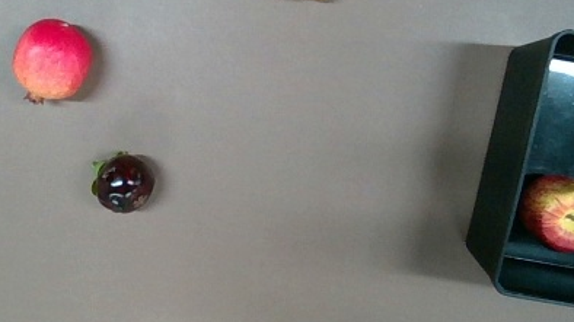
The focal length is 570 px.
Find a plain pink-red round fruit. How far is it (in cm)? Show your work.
Pixel: (54, 51)
Opposite edges: (52, 19), (52, 99)
Apparent size = 99 - 19 = 80 px
Actual size ≈ 7.8 cm
Distance = focal length × actual size / apparent size = 570 × 7.8 / 80 = 55.6 cm
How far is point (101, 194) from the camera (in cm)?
57.6
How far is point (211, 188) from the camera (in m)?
0.614
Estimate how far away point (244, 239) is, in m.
0.620
